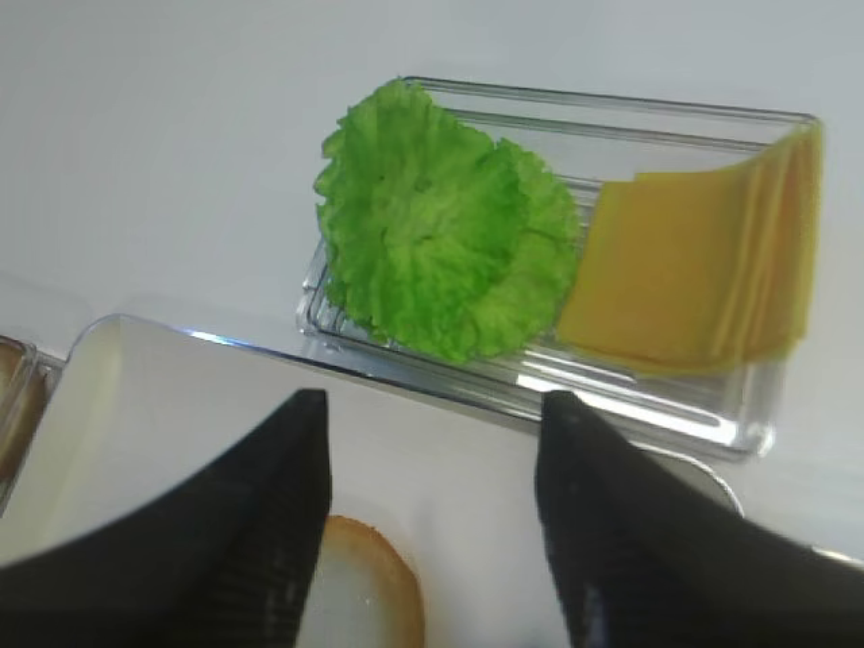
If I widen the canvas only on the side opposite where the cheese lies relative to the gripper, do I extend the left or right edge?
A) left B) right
A)
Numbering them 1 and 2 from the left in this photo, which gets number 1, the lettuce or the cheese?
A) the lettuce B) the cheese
A)
